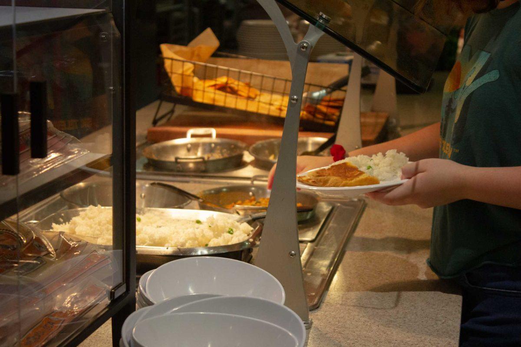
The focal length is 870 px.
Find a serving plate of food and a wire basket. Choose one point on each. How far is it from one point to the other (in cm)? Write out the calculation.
Serving plate of food: pixel (354, 175), depth: about 163.3 cm
Wire basket: pixel (245, 93), depth: about 269.5 cm
Gap in the image plane: about 33.8 cm
Depth gap = 269.5 - 163.3 = 106.2 cm
Distance = sqrt(gap in the image plane^2 + depth gap^2) = sqrt(33.8^2 + 106.2^2) = 111.4 cm
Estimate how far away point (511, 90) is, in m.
1.545
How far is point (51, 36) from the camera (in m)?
1.202
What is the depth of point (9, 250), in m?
1.206
